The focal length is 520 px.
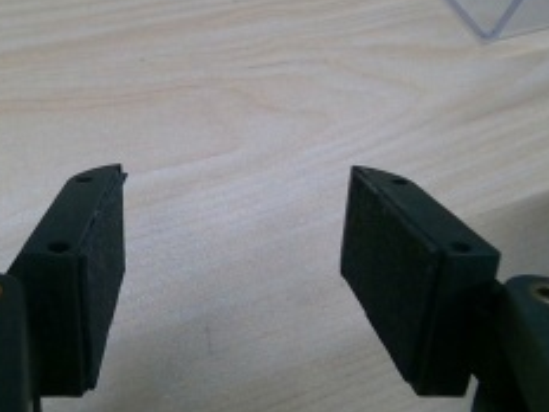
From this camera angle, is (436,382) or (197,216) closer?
(436,382)

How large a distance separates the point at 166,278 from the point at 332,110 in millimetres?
80

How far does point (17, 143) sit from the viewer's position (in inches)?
5.64

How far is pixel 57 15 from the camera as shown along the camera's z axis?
0.567 feet

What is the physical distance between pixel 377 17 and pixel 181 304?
136mm

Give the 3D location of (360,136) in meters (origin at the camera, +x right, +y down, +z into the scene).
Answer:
(0.027, -0.022, 0.170)

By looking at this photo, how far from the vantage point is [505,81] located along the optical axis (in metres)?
0.196

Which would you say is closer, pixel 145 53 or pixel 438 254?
pixel 438 254

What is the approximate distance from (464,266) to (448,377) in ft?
0.062

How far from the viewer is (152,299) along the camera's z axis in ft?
0.421

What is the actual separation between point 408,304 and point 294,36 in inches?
5.10

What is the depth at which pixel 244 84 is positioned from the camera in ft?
0.565

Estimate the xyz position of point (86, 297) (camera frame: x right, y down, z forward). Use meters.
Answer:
(-0.028, 0.013, 0.073)

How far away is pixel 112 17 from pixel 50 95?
0.042m

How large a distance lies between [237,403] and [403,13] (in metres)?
0.159

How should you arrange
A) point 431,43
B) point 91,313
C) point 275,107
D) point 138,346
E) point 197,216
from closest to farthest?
point 91,313
point 138,346
point 197,216
point 275,107
point 431,43

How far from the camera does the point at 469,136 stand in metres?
0.179

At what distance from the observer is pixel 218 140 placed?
0.158 metres

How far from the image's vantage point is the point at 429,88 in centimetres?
18.7

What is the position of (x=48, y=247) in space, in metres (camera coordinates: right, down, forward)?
(-0.033, 0.006, 0.071)

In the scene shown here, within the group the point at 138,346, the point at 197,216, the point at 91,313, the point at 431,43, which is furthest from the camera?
the point at 431,43

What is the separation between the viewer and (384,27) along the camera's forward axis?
0.656 feet

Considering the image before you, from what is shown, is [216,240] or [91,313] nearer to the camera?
[91,313]
